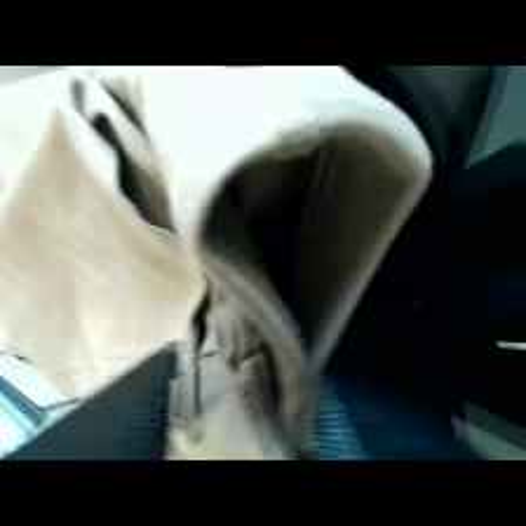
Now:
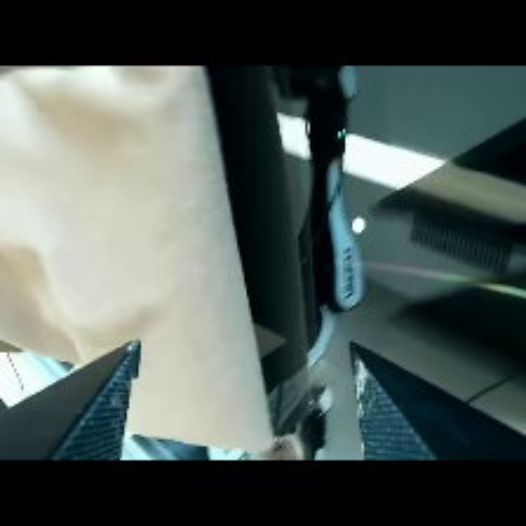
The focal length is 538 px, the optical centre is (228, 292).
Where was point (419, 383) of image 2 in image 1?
on the gripper
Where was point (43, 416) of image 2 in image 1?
on the gripper
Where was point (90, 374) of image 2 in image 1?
on the gripper
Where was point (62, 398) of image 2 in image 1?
on the gripper
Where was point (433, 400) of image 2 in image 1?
on the gripper
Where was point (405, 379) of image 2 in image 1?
on the gripper
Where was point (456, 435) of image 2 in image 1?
on the gripper
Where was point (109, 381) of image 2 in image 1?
on the gripper
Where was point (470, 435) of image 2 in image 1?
on the gripper
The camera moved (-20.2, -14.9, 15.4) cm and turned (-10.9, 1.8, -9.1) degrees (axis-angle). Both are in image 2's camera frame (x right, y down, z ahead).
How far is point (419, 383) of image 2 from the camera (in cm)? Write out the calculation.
In image 1: it moves with the camera, so can't triangulate
Estimated depth ≈ 13.4 cm
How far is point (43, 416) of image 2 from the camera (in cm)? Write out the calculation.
In image 1: it moves with the camera, so can't triangulate
Estimated depth ≈ 11.5 cm
